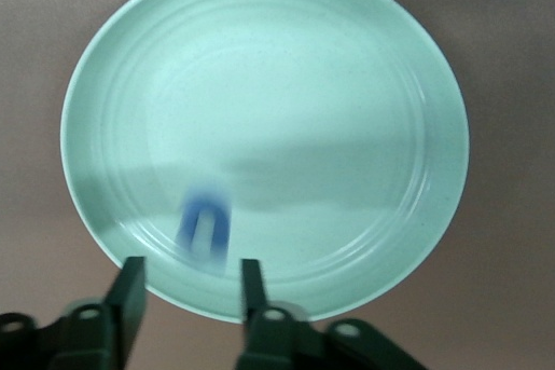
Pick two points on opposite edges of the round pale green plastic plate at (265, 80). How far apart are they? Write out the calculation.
Physical size: about 19.5 cm
Opposite edges: (61, 144), (466, 133)
Size in pixels = sqrt((466 - 61)^2 + (144 - 133)^2) = 405 px
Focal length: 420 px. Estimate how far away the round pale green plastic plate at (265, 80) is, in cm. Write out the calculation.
Depth = focal length * physical size / size in pixels = 420 * 19.5 / 405 = 20.2 cm
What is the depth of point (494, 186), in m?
0.224
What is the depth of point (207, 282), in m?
0.255
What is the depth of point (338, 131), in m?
0.216
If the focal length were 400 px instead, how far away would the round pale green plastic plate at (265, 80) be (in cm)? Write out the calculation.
Depth = focal length * physical size / size in pixels = 400 * 19.5 / 405 = 19.3 cm
